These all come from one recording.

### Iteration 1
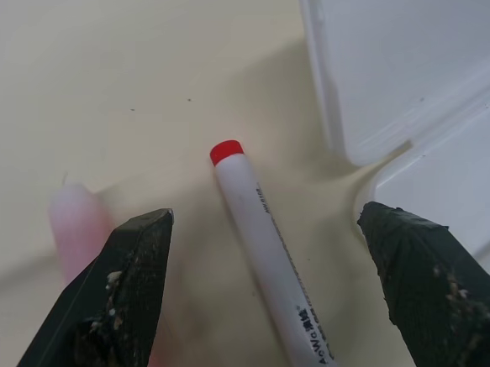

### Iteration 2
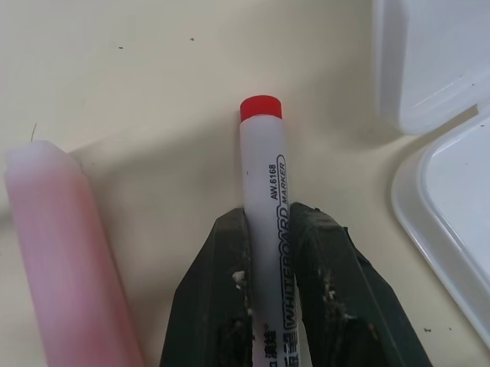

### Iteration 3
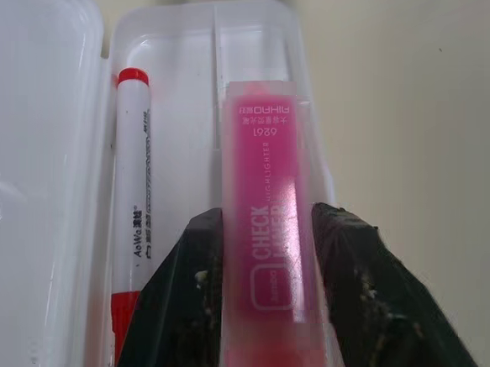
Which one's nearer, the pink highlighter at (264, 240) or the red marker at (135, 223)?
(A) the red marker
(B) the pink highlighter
B

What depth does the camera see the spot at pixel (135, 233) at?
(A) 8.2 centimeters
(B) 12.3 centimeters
B

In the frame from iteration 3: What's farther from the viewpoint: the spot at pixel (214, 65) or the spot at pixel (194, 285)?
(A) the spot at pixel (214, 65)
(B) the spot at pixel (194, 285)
A

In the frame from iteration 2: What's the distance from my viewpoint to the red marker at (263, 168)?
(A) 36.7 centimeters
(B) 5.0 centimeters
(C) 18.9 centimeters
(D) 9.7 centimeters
D

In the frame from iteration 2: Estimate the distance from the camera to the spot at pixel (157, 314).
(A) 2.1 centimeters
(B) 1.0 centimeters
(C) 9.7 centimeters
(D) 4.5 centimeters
C

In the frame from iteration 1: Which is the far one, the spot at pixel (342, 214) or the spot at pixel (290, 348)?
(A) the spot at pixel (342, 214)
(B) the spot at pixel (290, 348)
A

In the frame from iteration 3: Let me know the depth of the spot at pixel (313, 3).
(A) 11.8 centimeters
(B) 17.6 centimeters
B

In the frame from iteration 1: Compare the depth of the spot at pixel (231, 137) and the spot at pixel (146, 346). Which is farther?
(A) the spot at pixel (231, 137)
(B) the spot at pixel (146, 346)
A

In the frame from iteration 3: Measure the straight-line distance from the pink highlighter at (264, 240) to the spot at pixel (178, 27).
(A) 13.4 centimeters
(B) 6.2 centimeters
A

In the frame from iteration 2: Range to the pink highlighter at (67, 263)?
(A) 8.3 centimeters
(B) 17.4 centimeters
A

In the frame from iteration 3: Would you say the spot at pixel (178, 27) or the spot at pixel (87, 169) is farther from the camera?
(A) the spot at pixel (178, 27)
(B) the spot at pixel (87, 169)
A

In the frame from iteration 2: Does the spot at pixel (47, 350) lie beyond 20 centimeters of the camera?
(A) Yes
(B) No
B

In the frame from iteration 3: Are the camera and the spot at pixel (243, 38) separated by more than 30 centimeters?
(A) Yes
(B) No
B

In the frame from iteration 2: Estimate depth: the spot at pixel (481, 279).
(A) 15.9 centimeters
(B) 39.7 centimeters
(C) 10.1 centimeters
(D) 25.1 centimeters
C

